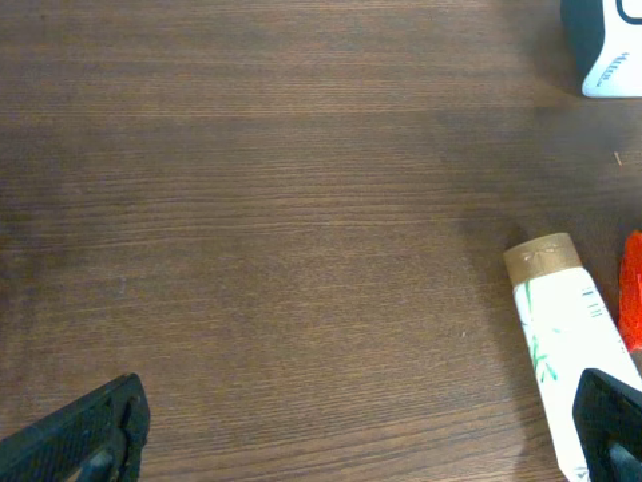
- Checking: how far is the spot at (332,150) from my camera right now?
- 35.9 centimeters
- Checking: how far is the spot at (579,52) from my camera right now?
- 36.9 centimeters
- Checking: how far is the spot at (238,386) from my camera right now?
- 29.3 centimeters
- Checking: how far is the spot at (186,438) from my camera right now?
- 28.1 centimeters
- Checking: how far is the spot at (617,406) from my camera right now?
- 7.6 centimeters
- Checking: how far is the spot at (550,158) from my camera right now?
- 35.8 centimeters
